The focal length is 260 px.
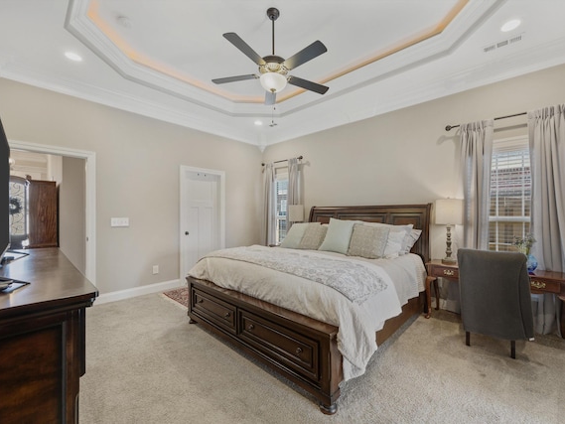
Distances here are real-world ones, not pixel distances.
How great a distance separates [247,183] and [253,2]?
3.62m

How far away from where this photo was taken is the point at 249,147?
578cm

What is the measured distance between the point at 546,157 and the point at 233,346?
3.75 meters

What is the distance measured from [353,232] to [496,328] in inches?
67.5

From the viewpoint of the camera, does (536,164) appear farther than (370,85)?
No

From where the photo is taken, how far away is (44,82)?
3.43 meters

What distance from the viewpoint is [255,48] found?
3.01 metres

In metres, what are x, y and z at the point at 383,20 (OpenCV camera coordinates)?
(1.00, -1.89, 2.52)

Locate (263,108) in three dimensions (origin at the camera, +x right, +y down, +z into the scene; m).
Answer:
(-0.32, -1.81, 4.57)

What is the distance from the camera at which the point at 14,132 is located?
3237 mm

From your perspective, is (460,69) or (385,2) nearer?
(385,2)

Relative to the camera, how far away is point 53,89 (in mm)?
3509

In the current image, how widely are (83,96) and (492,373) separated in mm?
5574

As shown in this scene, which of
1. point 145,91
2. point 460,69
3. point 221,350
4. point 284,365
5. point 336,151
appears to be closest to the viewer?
point 284,365

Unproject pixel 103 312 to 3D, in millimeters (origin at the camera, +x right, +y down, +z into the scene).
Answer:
(-2338, 1317, 3518)

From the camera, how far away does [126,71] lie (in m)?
3.36

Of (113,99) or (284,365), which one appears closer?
(284,365)

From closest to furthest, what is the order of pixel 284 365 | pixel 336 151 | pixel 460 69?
1. pixel 284 365
2. pixel 460 69
3. pixel 336 151

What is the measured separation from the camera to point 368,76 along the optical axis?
133 inches

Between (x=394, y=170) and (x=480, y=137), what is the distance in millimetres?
1116

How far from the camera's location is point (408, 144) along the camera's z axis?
148 inches

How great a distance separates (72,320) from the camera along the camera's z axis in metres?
0.98

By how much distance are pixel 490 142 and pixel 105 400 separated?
4447 millimetres
